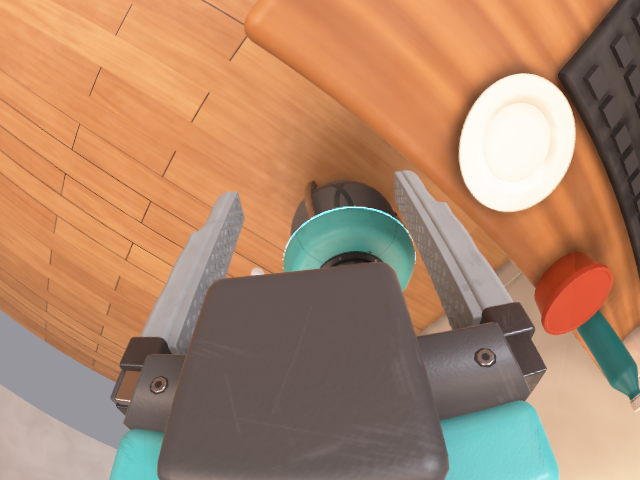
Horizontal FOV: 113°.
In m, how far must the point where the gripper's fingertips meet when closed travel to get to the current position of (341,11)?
0.159

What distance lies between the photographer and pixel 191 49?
83.3 cm

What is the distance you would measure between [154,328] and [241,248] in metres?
1.193

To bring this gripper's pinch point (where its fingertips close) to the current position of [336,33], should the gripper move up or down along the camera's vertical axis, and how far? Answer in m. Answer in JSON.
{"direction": "up", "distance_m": 0.137}

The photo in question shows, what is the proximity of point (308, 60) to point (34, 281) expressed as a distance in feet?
6.597

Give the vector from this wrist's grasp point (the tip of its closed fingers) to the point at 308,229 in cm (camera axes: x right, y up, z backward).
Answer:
(-2.6, 0.2, -62.2)

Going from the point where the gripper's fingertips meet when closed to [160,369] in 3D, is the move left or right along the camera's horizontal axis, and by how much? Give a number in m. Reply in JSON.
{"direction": "left", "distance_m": 0.034}

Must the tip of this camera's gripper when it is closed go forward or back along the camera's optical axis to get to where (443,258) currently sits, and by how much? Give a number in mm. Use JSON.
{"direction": "back", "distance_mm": 68}

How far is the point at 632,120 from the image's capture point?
22.5cm

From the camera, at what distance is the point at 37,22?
673 mm

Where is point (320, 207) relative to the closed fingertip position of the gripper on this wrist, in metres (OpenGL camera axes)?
(0.003, 0.066, -0.722)

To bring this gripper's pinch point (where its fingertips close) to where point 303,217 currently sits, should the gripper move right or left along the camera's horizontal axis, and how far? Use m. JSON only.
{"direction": "left", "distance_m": 0.045}

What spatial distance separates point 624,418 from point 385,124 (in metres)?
1.136

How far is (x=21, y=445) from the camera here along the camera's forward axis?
2.033 metres

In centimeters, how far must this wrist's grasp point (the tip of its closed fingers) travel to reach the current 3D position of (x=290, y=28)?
15.0

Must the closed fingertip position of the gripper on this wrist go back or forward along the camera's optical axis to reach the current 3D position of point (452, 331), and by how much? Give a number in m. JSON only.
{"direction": "back", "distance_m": 0.104}

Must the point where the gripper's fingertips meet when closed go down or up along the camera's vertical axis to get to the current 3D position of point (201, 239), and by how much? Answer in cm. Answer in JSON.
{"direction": "down", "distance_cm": 2.3}

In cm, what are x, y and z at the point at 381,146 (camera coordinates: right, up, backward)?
(20.4, 31.1, -103.7)

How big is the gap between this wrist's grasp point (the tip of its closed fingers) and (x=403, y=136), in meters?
0.142

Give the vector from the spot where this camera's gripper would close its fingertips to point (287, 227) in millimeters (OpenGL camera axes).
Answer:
(-119, 23, -1037)
